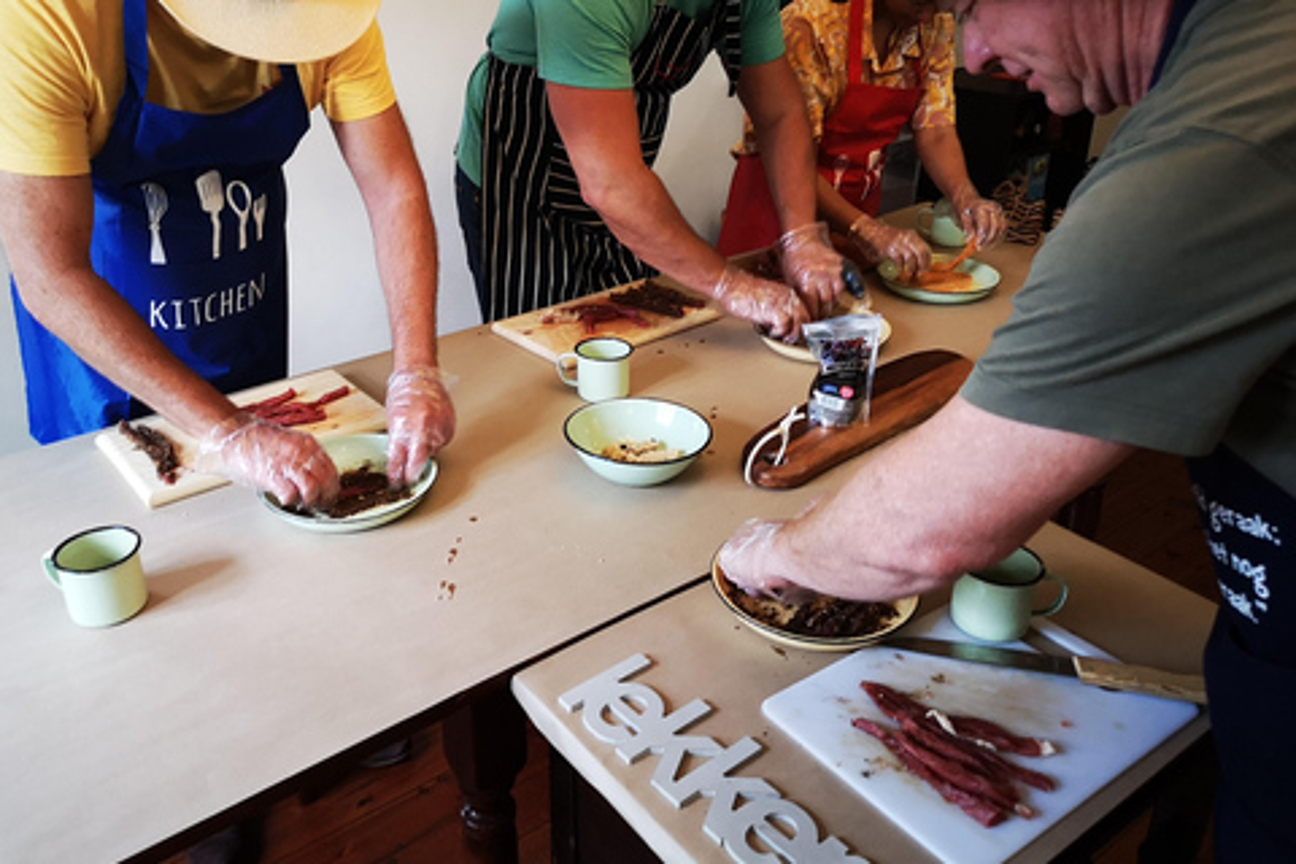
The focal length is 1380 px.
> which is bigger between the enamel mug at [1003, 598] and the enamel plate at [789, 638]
the enamel plate
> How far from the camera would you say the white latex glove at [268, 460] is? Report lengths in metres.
1.46m
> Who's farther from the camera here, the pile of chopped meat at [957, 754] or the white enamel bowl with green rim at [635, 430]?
the white enamel bowl with green rim
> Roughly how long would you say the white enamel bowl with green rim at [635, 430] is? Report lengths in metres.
0.18m
